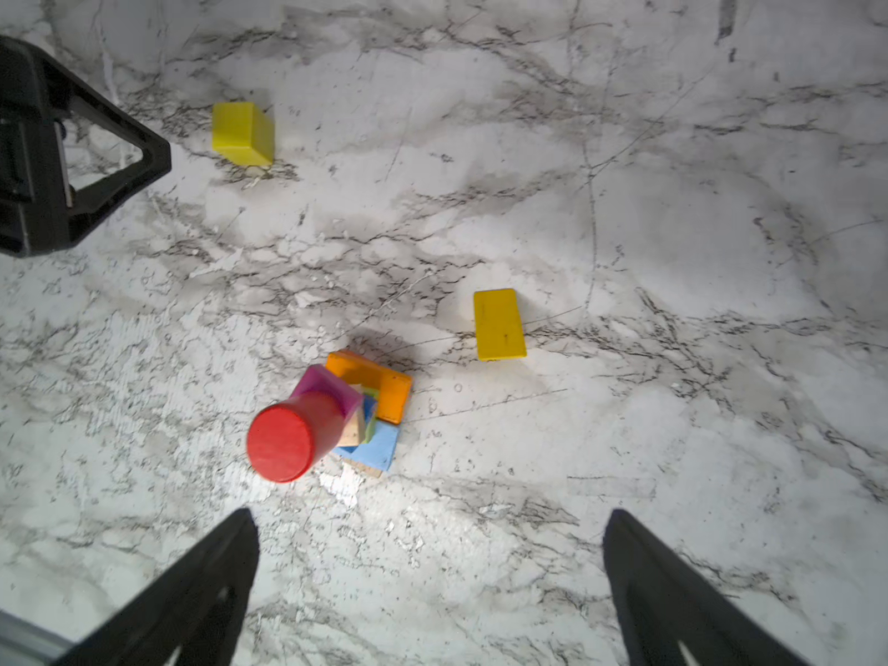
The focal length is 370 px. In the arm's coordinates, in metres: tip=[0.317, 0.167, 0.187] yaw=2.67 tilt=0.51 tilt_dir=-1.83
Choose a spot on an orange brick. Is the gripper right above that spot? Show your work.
Orange brick: pixel (345, 364)
Going straight down, the gripper lands at: (457, 402)
Error right in the image ≈ -0.073 m
Error up in the image ≈ 0.028 m
Image right, in the arm's axes = (cos(yaw), sin(yaw)) = (cos(2.67), sin(2.67)) = (-0.891, 0.454)
Image up, in the arm's axes = (-sin(yaw), cos(yaw)) = (-0.454, -0.891)
Move = error right × image right + error up × image up = -0.073 × (-0.891, 0.454) + 0.028 × (-0.454, -0.891) = (0.052, -0.058) m
New position = tip + move = (0.317, 0.167) + (0.052, -0.058) = (0.369, 0.109) m
Length of the move = √(0.052² + (-0.058)²) = 0.078 m
Lined up (within 0.02 m)? 0.078 ≥ 0.02, so no
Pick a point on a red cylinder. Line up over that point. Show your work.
Red cylinder: pixel (293, 433)
Going straight down, the gripper lands at: (457, 402)
Error right in the image ≈ -0.059 m
Error up in the image ≈ 0.010 m, ignoring height (the point only appears below the landing spot because of the viewpoint)
Image right, in the arm's axes = (cos(yaw), sin(yaw)) = (cos(2.67), sin(2.67)) = (-0.891, 0.454)
Image up, in the arm's axes = (-sin(yaw), cos(yaw)) = (-0.454, -0.891)
Move = error right × image right + error up × image up = -0.059 × (-0.891, 0.454) + 0.010 × (-0.454, -0.891) = (0.048, -0.036) m
New position = tip + move = (0.317, 0.167) + (0.048, -0.036) = (0.365, 0.131) m
Length of the move = √(0.048² + (-0.036)²) = 0.060 m
Lined up already (within 0.02 m)? 0.060 ≥ 0.02, so no
